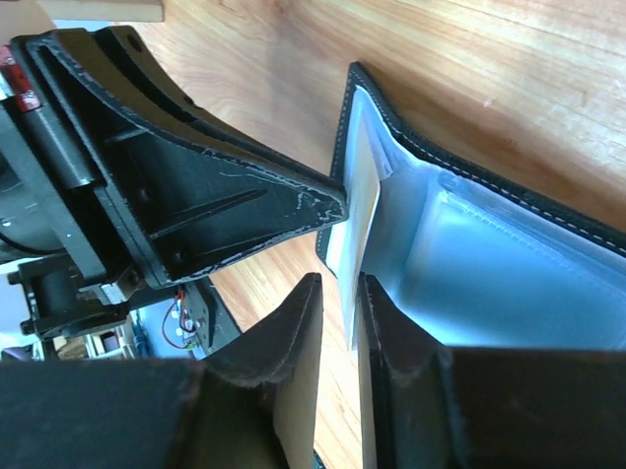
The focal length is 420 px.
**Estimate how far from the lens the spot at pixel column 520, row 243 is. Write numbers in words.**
Twelve centimetres

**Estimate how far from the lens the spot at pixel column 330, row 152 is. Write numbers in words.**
Twenty centimetres

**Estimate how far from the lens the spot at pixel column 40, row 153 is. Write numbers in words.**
Fifteen centimetres

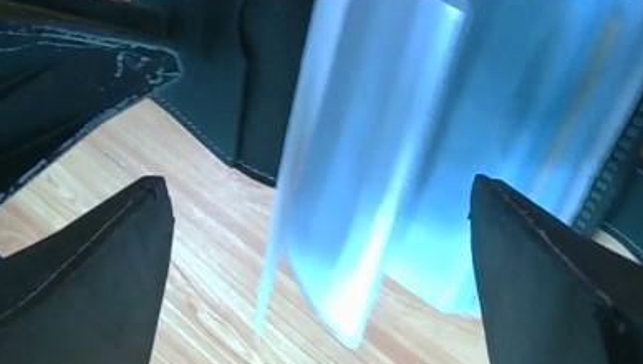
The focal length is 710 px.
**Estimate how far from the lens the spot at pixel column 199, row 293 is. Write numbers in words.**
Twenty-eight centimetres

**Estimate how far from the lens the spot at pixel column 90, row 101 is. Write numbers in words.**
Twenty centimetres

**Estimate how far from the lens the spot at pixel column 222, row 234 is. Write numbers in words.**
Twenty-six centimetres

